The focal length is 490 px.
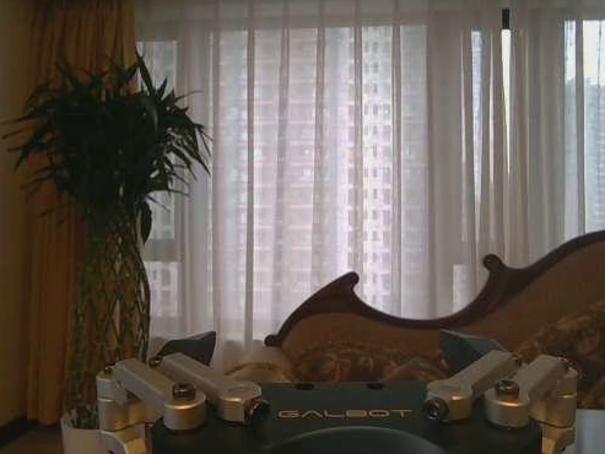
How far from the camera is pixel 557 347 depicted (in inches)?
63.12

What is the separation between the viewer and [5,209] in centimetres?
238.2

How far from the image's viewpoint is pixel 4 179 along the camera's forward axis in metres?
2.368

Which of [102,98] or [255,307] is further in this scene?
[255,307]

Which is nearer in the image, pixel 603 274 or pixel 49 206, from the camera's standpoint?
pixel 603 274

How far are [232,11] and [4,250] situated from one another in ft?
5.588

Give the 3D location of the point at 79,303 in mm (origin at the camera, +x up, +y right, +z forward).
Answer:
(-292, -852, 1836)

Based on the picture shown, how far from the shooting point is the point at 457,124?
8.197 ft

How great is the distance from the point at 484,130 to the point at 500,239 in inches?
22.45

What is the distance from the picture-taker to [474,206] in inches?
97.86

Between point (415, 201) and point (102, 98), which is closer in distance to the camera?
point (102, 98)

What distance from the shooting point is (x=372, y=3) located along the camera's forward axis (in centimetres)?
253.8

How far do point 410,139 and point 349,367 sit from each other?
1336 mm

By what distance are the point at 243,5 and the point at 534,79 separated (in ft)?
5.192

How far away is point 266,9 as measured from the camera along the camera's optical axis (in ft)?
8.478

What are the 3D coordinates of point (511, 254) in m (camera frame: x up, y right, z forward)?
(-0.141, 1.073, 2.474)

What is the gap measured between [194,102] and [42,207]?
3.165 ft

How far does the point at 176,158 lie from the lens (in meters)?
2.267

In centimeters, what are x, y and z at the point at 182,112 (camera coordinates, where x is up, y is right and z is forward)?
(47.3, -49.5, 199.0)

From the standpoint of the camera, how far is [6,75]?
236.9 centimetres

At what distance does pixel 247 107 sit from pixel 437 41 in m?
1.055
